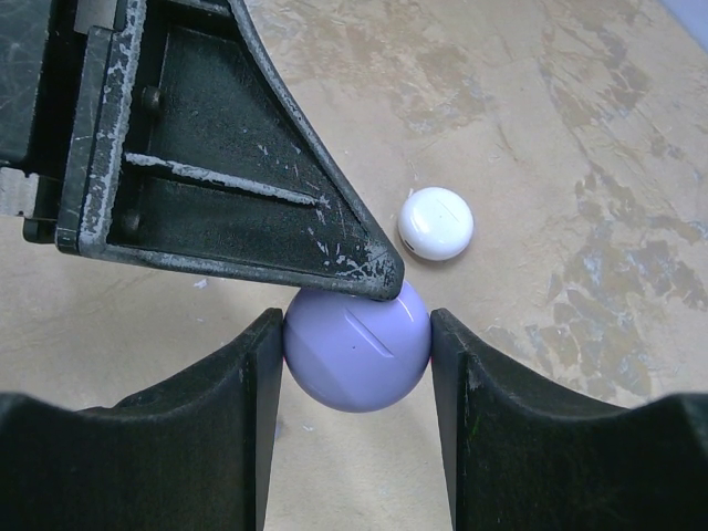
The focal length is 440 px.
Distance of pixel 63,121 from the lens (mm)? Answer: 95 mm
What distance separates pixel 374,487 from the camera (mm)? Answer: 244 mm
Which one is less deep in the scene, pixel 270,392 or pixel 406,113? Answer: Pixel 270,392
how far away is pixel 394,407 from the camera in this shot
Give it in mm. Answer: 259 mm
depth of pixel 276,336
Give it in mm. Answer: 127 mm
